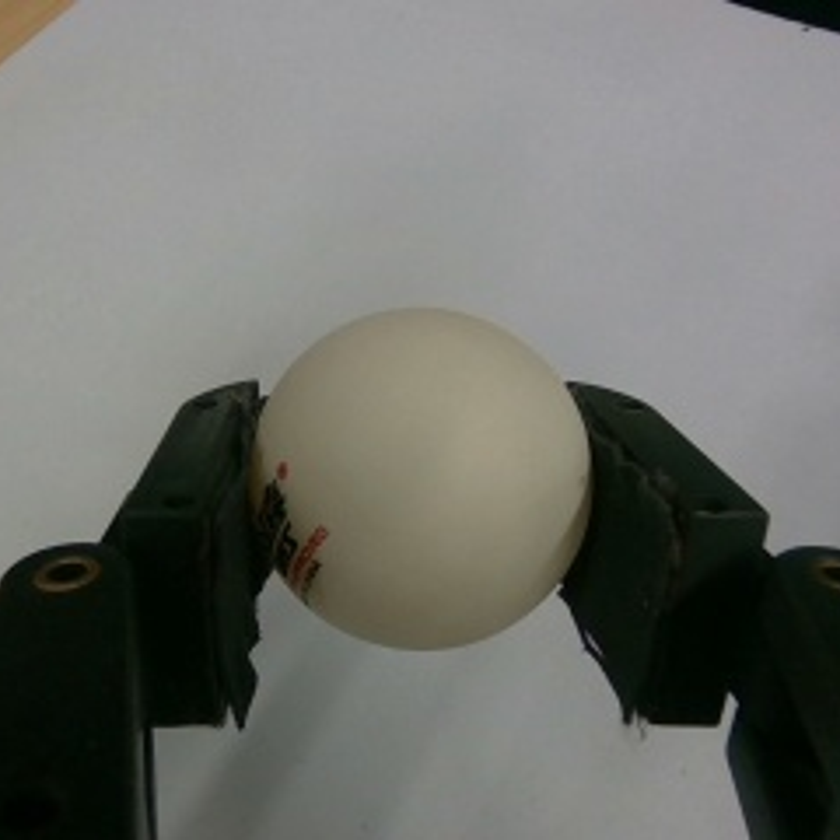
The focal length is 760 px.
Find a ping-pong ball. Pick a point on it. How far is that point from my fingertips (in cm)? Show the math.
Where the fingertips would meet: pixel (404, 471), depth ≈ 11.4 cm
Ping-pong ball: pixel (425, 453), depth ≈ 6.7 cm
Forward = object depth − fingertip depth = 6.7 − 11.4 = -4.7 cm
Right of the fingertips ≈ -0.2 cm
Down from the fingertips ≈ -0.5 cm
Straight-line distance = √(forward² + right² + down²) = √((-4.7)² + (-0.2)² + (-0.5)²) = 4.7 cm
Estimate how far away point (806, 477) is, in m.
0.196
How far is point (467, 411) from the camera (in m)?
0.069
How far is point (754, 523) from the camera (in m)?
0.062
